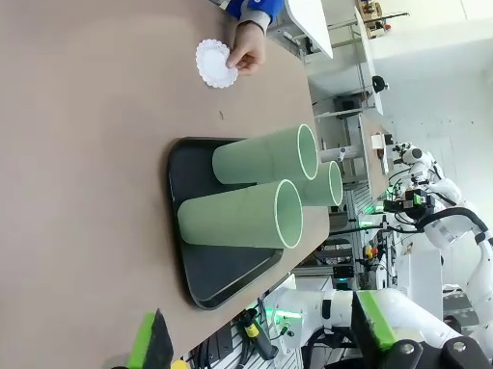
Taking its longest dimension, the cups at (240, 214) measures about 170 millimeters.
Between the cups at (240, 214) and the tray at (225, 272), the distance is 191 millimeters.
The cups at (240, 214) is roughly 73 millimeters across.
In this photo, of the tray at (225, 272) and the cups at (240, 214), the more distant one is the tray.
